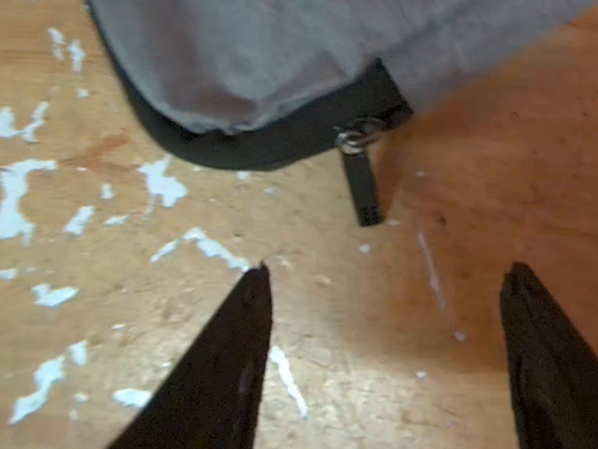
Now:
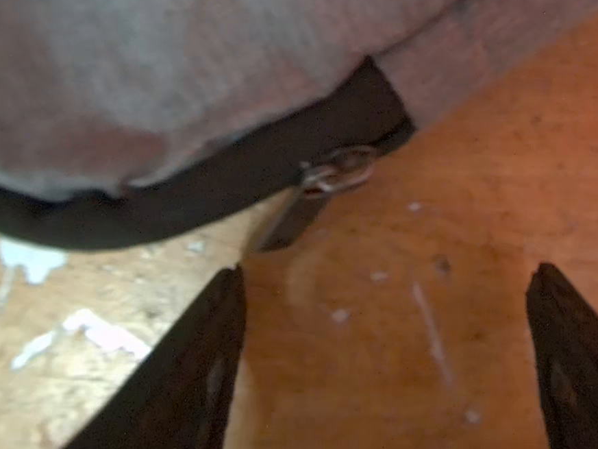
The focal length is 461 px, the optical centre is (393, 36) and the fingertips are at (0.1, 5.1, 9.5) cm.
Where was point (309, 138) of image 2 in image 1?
[340, 110]
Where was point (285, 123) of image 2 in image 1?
[325, 98]
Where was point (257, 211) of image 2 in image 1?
[308, 164]
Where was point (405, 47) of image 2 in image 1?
[401, 53]
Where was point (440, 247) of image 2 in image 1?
[438, 205]
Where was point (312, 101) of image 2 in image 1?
[342, 85]
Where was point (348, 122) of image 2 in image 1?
[364, 100]
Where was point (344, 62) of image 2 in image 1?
[362, 60]
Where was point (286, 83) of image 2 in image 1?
[326, 72]
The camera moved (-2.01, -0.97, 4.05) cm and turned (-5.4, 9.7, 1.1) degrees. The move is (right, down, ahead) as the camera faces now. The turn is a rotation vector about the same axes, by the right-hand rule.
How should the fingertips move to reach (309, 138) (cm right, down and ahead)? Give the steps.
Same point in image 1: (340, 110)
Lens distortion: small
With the camera's turn undone = (340, 110) rotated by (5.4, -9.7, -1.1) degrees = (261, 69)
Parallax in y = 69 - 138 = -69 px
Pixels from centre = 69 - 36 = 33 px
Depth = (focal length * move down - pixels from centre * move ahead) / parallax = (461 * (-0.97) - 33 * 4.05) / (-69) = (-447.17 - 133.65) / (-69) = -580.82 / (-69) = 8.4 cm
Right of the camera ≈ -1.5 cm
Down from the camera ≈ 1.7 cm
From the fingertips = (right, down, depth) - fingertips = (-1.5, 1.7, 8.4) - (0.1, 5.1, 9.5) = (-1.6, -3.4, -1.1) cm
Between the fingers? no
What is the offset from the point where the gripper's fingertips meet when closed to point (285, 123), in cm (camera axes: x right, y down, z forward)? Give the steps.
Same point in image 1: (325, 98)
Lens distortion: small
With the camera's turn undone = (325, 98) rotated by (5.4, -9.7, -1.1) degrees = (244, 58)
Parallax in y = 58 - 123 = -65 px
Pixels from centre = 58 - 36 = 22 px
Depth = (focal length * move down - pixels from centre * move ahead) / parallax = (461 * (-0.97) - 22 * 4.05) / (-65) = (-447.17 - 89.1) / (-65) = -536.27 / (-65) = 8.3 cm
Right of the camera = (x - centre x) * depth / focal length = (285 - 393) * 8.3 / 461 = -1.9 cm
Down from the camera = (y - centre y) * depth / focal length = (123 - 36) * 8.3 / 461 = 1.6 cm
From the fingertips = (right, down, depth) - fingertips = (-1.9, 1.6, 8.3) - (0.1, 5.1, 9.5) = (-2.0, -3.5, -1.2) cm
Between the fingers? no
